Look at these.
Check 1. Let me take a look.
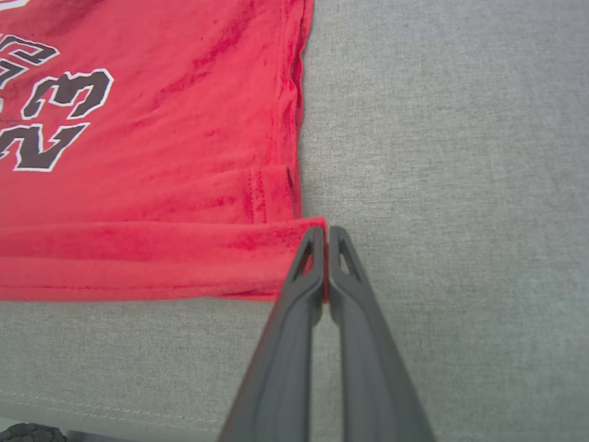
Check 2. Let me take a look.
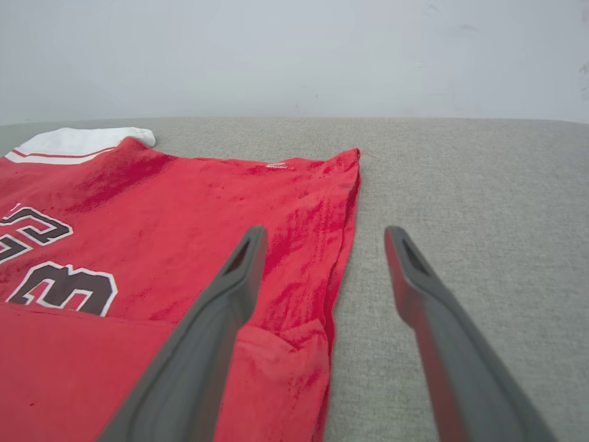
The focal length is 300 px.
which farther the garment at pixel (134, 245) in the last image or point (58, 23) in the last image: point (58, 23) in the last image
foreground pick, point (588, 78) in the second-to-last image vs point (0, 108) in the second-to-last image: point (588, 78) in the second-to-last image
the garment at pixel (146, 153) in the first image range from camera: 7.6 in
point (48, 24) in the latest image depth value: 21.5 in
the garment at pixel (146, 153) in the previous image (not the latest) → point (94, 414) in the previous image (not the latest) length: 6.0 in
